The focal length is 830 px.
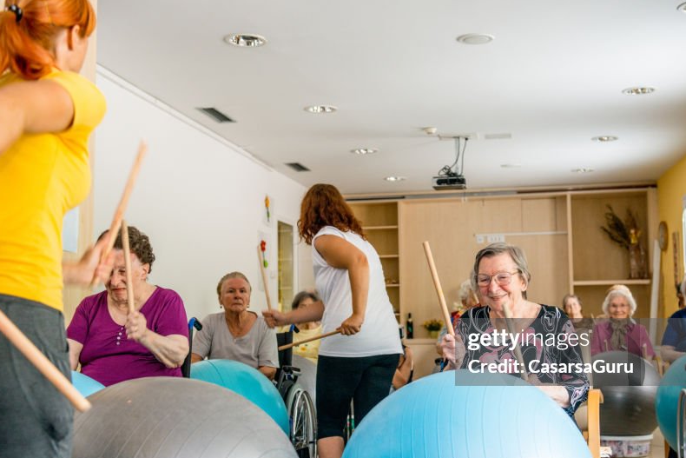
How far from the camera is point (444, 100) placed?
6214 millimetres

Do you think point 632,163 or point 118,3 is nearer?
point 118,3

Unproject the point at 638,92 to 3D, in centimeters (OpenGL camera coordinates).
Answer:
(216, 100, -605)

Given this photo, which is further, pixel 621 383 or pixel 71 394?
pixel 621 383

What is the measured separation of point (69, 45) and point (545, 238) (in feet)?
31.5

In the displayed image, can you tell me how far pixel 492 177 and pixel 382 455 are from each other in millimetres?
7585

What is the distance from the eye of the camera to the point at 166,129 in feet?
21.0

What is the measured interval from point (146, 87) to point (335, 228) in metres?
3.05

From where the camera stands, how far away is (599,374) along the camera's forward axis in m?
4.48

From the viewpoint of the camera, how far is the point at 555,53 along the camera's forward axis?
204 inches

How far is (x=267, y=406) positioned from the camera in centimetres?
376

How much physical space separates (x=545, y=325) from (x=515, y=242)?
7.72 meters

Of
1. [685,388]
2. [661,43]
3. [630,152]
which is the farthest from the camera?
[630,152]

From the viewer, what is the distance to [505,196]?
10373mm

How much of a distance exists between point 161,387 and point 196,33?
328 cm

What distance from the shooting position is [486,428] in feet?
6.99

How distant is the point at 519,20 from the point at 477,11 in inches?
11.1

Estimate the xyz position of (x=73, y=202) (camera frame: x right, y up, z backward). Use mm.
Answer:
(-436, 42, -1362)

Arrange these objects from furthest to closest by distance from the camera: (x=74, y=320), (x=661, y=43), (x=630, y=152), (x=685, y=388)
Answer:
(x=630, y=152) > (x=661, y=43) > (x=685, y=388) > (x=74, y=320)

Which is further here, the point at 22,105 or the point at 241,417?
the point at 241,417

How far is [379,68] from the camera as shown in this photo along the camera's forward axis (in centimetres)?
545

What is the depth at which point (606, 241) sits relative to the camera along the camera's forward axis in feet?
34.0

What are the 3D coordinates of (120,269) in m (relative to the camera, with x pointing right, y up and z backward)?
(-0.82, -0.15, -3.08)
